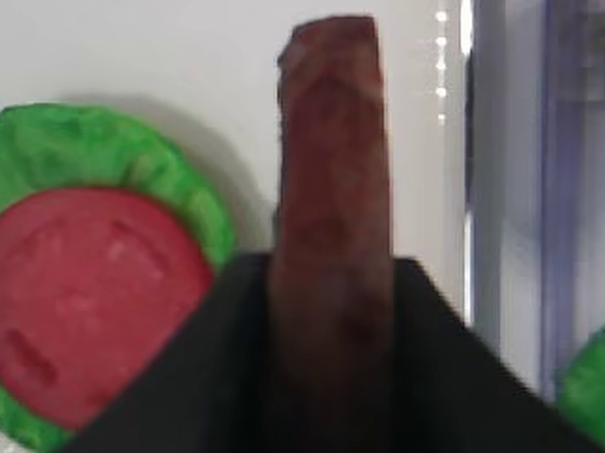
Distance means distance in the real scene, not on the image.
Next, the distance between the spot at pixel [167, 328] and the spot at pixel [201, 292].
Straight line: 0.016 meters.
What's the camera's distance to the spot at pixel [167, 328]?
That's 0.289 meters.
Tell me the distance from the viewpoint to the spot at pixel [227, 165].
The camera is 0.305 meters from the spot at pixel [227, 165].
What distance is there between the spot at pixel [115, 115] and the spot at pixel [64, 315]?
Around 0.066 meters.
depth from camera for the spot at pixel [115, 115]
0.287 meters.
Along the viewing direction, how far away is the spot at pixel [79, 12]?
Its depth is about 0.307 meters.
